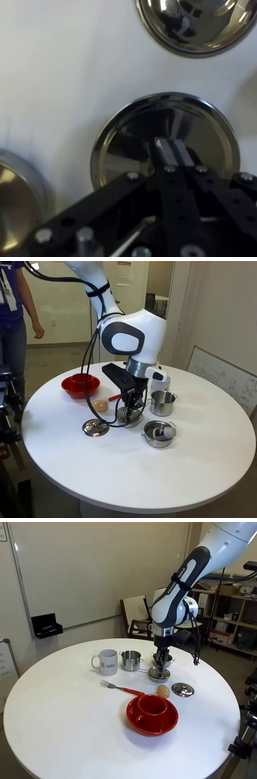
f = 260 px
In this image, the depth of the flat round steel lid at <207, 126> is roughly 181 millimeters.
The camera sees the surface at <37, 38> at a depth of 177 millimeters.
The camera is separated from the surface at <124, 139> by 181 millimeters.
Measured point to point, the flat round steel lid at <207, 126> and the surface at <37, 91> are 121 millimeters apart.
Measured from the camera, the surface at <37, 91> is 184 millimeters away.
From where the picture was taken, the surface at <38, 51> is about 179 millimeters away.
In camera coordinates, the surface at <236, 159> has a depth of 186 millimeters.
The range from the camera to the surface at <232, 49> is 193 millimeters.
